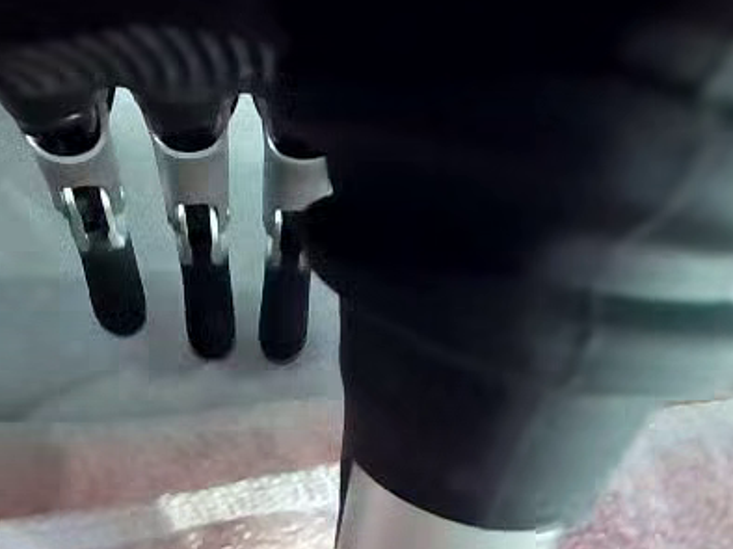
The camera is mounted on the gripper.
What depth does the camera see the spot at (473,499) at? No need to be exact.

6 centimeters.

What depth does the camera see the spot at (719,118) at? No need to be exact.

5 centimeters.

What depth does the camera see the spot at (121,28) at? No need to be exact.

7 centimeters.

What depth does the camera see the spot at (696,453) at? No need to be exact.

14 centimeters.

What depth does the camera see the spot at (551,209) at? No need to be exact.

5 centimeters.

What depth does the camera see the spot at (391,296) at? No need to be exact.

6 centimeters.

